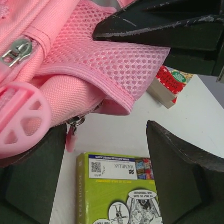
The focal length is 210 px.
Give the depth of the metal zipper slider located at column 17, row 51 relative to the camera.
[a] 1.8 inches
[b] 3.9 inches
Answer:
b
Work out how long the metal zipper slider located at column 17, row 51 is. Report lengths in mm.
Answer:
18 millimeters
